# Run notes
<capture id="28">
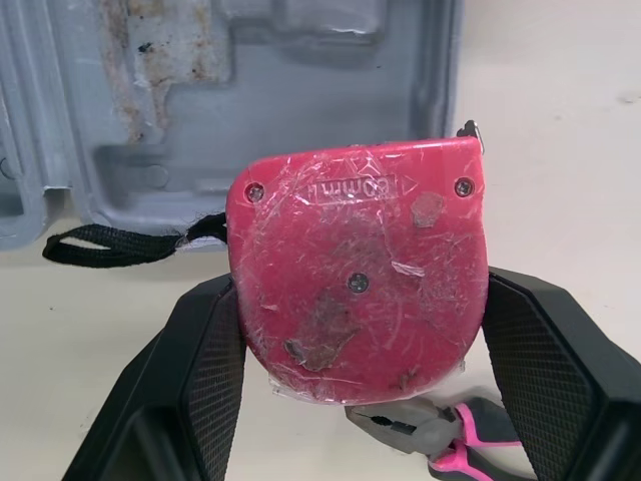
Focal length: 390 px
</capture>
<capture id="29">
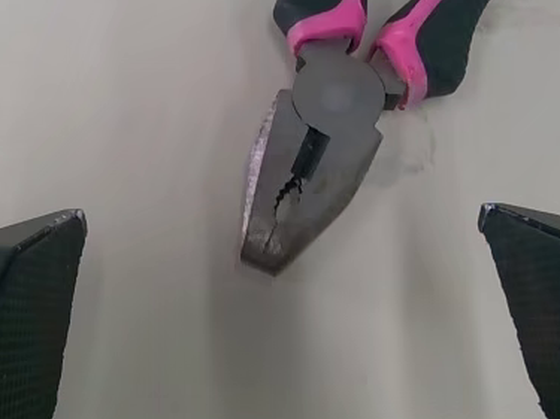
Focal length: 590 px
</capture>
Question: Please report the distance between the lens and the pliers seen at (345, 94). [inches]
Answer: around 5.5 inches

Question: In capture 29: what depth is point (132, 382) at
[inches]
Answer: around 5.2 inches

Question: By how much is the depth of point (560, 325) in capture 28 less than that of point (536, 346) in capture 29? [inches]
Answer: 0.8 inches

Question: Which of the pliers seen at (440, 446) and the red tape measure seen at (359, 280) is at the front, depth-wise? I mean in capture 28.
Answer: the red tape measure

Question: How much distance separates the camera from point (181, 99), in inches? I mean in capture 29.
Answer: around 6.1 inches

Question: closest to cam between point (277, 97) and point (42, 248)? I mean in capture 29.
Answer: point (42, 248)

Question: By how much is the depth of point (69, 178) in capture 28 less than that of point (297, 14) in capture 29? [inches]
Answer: 0.8 inches

